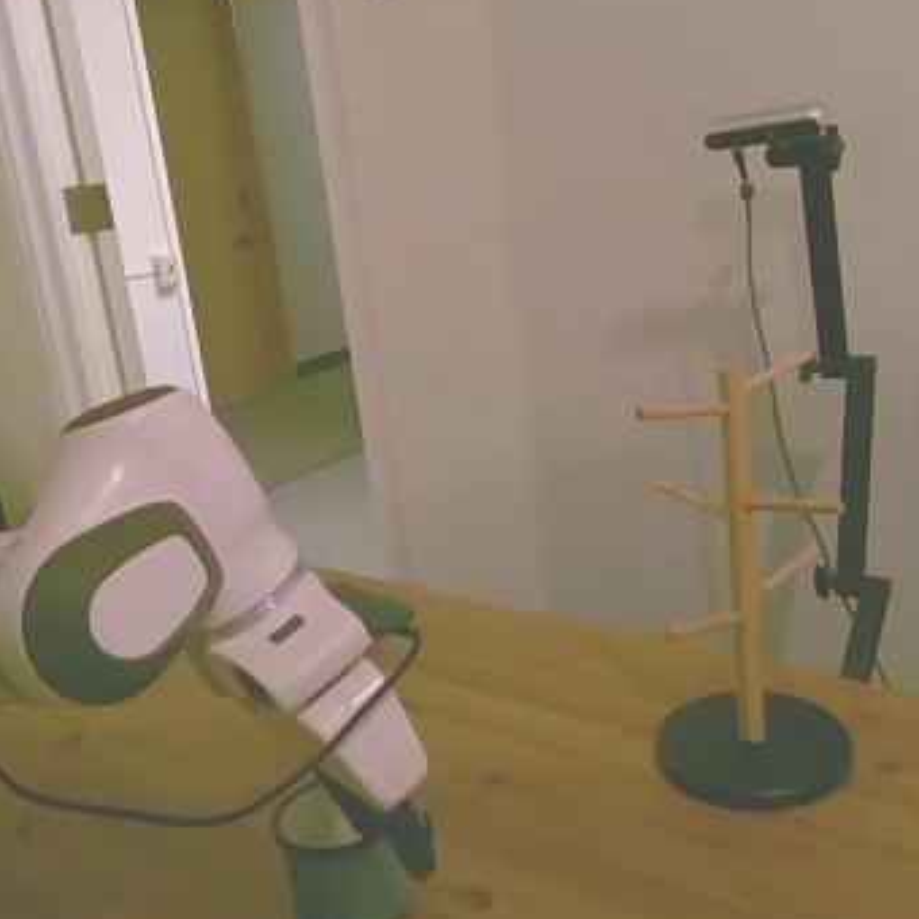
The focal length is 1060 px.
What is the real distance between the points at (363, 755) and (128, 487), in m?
0.189
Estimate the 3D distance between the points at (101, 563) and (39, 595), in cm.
3.1
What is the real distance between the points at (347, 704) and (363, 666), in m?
0.023
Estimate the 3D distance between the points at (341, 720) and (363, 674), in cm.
2.7
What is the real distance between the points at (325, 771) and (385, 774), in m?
0.133
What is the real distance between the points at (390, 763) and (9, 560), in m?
0.225
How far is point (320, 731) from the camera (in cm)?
55.9
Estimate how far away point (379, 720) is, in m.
0.571
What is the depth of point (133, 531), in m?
0.524
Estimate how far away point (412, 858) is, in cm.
66.3
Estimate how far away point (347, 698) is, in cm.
56.7
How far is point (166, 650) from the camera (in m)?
0.521
